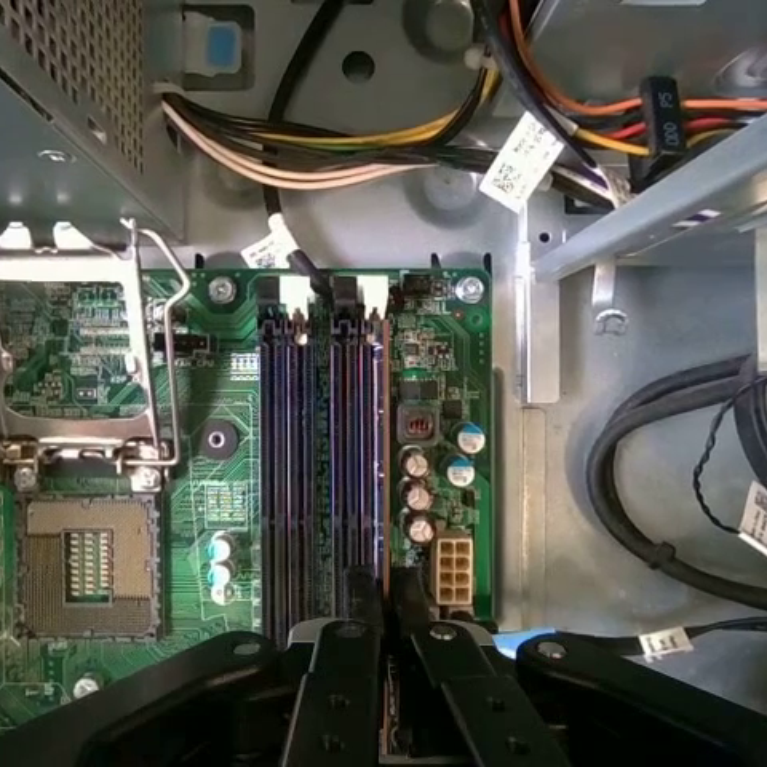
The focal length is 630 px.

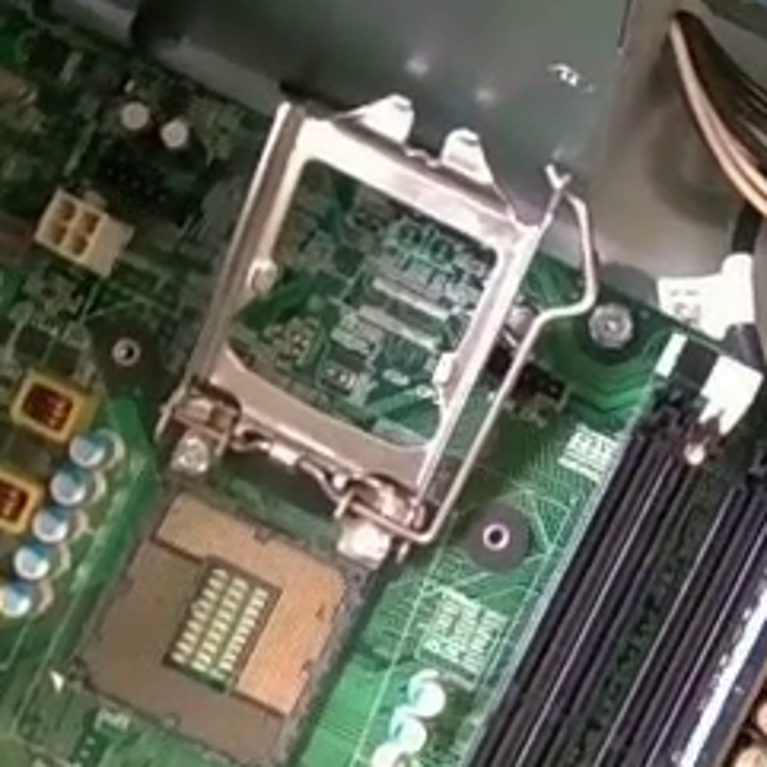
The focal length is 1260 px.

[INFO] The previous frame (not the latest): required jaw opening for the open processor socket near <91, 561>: 0.040 meters
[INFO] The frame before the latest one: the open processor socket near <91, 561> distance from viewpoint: 0.182 meters
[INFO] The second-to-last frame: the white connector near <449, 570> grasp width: 0.012 meters
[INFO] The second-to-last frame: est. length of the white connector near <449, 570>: 0.021 meters
